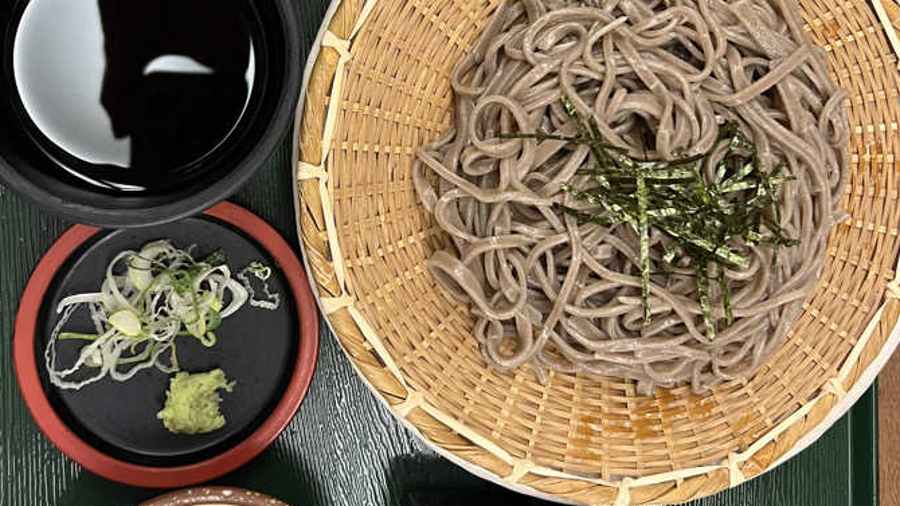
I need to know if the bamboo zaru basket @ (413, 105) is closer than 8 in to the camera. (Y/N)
N
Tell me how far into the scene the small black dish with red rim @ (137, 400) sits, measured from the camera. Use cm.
~47.2 cm
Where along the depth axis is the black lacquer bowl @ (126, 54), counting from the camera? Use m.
~0.446 m
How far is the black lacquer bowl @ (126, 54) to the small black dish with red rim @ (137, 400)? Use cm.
~11.6 cm
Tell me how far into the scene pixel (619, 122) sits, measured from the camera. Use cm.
~49.8 cm
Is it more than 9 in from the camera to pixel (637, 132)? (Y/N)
Y
